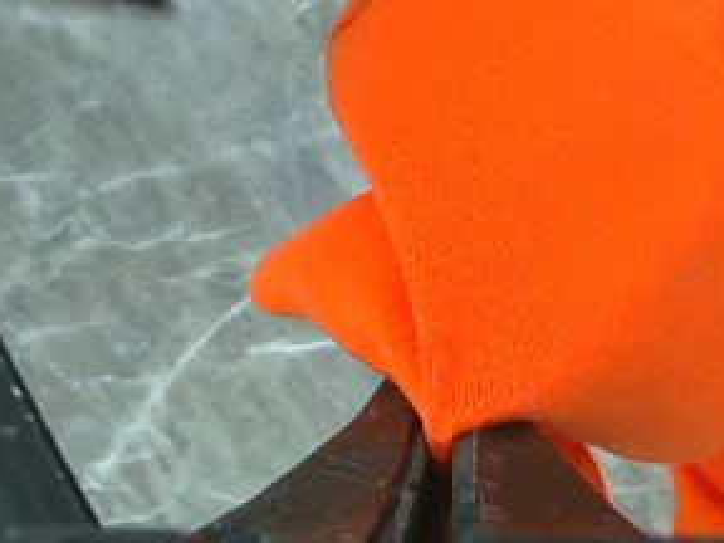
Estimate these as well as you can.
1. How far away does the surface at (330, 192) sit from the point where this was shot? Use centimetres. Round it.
39 cm
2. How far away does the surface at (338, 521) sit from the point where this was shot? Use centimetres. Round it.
8 cm
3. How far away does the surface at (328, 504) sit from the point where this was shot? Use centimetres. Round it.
9 cm
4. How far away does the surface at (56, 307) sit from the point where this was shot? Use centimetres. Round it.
45 cm
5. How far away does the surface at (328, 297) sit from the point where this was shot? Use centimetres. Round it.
14 cm
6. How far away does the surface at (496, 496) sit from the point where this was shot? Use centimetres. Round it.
9 cm
